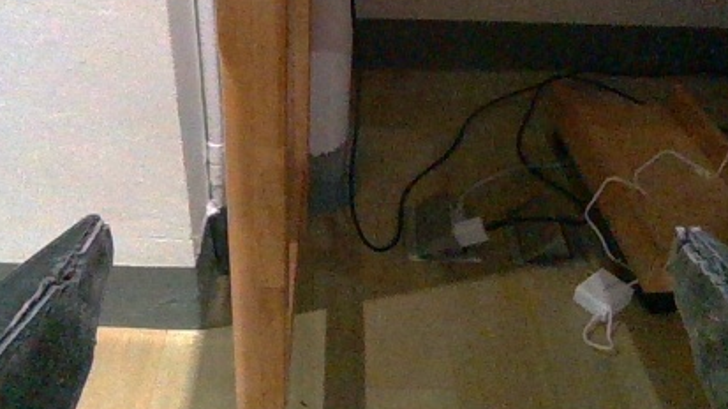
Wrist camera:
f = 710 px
Operator: I need to know whether the wooden desk leg at x=249, y=108 is less than 400 millimeters from the hand's fingertips.
Robot: Yes
